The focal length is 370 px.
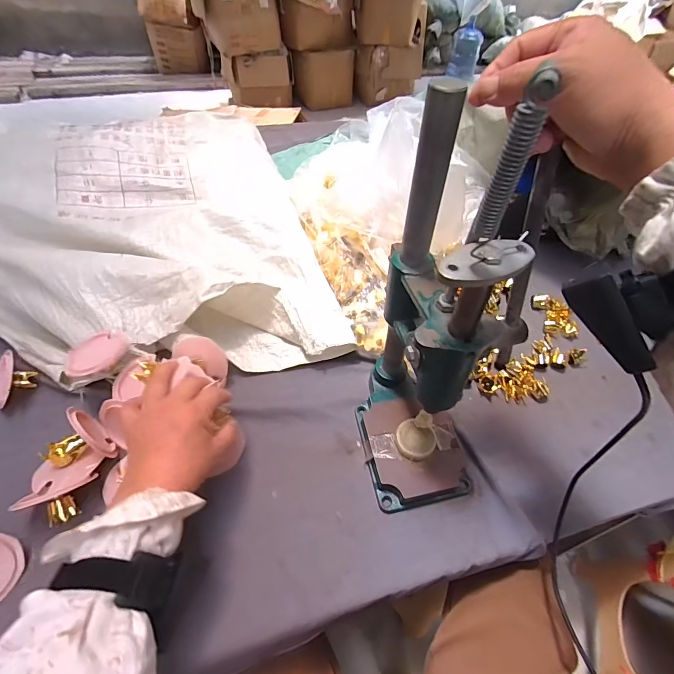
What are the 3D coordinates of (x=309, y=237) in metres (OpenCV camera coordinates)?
(-0.048, -0.175, 0.667)

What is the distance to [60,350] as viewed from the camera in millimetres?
529

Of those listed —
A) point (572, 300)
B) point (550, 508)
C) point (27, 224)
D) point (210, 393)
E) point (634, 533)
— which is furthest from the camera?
point (634, 533)

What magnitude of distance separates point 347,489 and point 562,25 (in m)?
0.460

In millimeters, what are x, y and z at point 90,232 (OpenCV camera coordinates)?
(-385, -163, 609)

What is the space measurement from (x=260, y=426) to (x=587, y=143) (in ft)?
1.450

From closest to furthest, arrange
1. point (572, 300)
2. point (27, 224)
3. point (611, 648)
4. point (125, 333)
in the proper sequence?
1. point (572, 300)
2. point (125, 333)
3. point (27, 224)
4. point (611, 648)

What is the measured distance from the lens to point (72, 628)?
0.238 metres

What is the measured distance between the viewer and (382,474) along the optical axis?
43.6 cm

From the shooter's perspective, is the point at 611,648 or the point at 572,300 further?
the point at 611,648

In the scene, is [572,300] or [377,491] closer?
[572,300]

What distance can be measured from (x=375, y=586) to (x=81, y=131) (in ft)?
3.029

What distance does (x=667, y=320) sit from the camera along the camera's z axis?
0.213 metres

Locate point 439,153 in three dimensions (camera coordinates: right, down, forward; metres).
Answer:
(0.081, -0.144, 0.294)

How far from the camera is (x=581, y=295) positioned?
0.758 feet

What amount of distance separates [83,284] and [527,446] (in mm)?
649

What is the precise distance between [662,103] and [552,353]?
1.399 ft

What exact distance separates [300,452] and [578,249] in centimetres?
64.5

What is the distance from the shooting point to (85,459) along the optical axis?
44.6cm

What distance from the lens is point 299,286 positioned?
620 mm

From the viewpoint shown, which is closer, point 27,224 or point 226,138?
point 27,224

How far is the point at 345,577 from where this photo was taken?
1.288 ft

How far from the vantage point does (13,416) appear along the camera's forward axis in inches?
19.86
